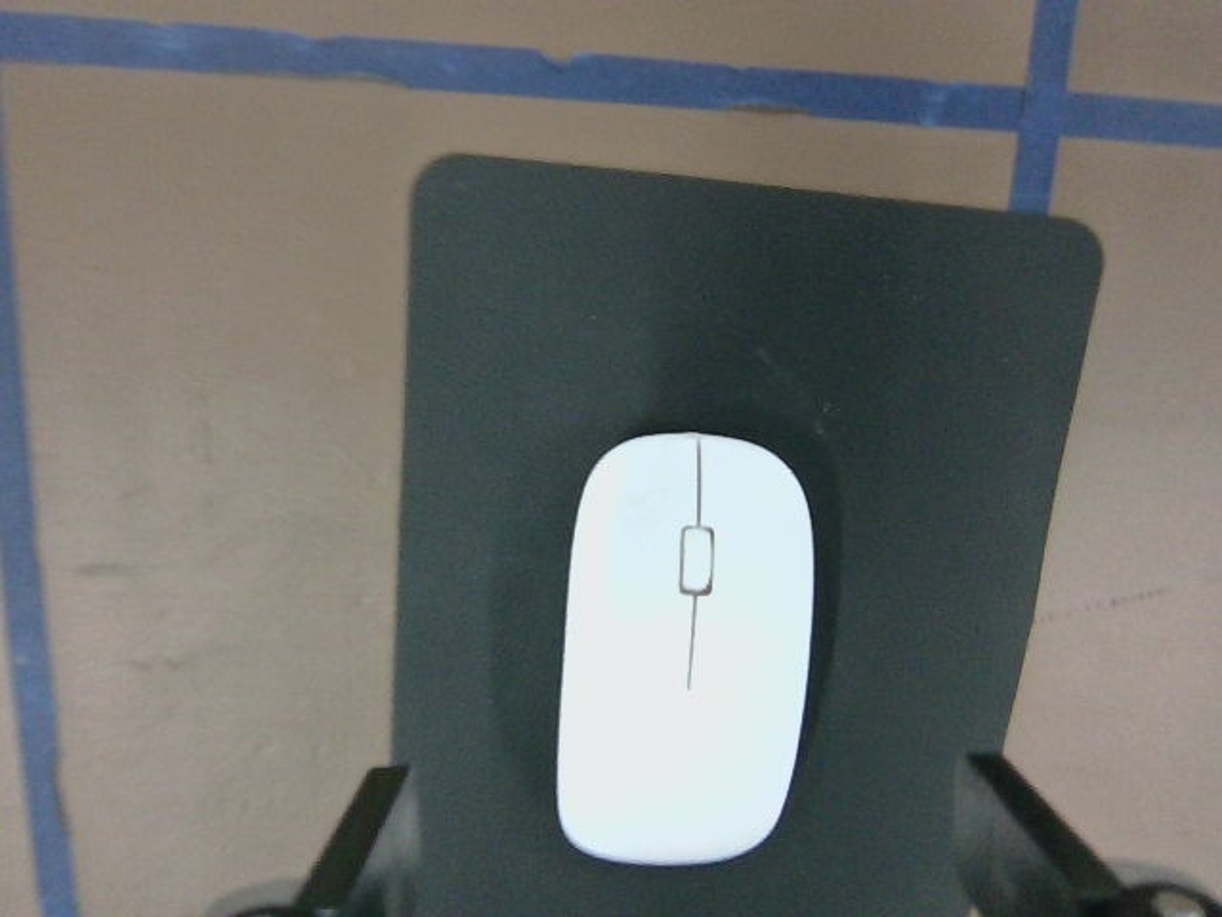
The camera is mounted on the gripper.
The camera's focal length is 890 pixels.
Query: real length of the mouse at (690, 612)?
Result: I'd put the mouse at (690, 612) at 4.3 inches.
Query: I'd like to know the width of the mouse at (690, 612).
Result: About 2.3 inches across.
Query: Camera distance of the mouse at (690, 612)?
Result: The camera is 8.0 inches from the mouse at (690, 612).
